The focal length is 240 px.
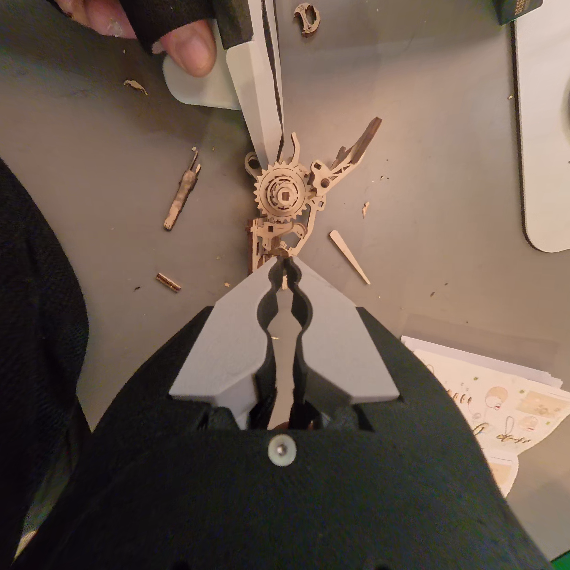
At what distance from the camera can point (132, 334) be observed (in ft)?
0.59

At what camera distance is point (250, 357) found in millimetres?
74

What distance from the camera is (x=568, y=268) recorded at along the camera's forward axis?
0.725 ft

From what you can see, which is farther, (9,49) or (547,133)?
(547,133)

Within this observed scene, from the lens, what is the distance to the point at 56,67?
0.498 feet

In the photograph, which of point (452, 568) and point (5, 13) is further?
point (5, 13)

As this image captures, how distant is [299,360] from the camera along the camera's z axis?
0.242 ft

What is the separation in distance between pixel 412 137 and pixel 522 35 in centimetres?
11.4

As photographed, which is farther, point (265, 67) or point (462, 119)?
point (462, 119)

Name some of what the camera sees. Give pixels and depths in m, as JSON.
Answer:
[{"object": "half-built wooden model", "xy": [285, 203], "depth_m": 0.141}, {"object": "grey desk", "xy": [416, 154], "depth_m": 0.190}, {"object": "instruction booklet", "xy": [499, 410], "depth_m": 0.210}]

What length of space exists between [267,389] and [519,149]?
277 mm

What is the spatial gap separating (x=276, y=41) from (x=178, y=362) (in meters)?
0.19

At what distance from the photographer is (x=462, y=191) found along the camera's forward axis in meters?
0.20

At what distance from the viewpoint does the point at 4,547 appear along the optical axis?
12.0cm

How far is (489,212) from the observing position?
0.669 ft

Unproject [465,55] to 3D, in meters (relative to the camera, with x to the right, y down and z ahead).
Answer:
(0.139, -0.177, 0.184)

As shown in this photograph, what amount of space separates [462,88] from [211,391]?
271mm

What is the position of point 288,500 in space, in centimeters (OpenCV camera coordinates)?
(0.1, 3.8, 4.3)
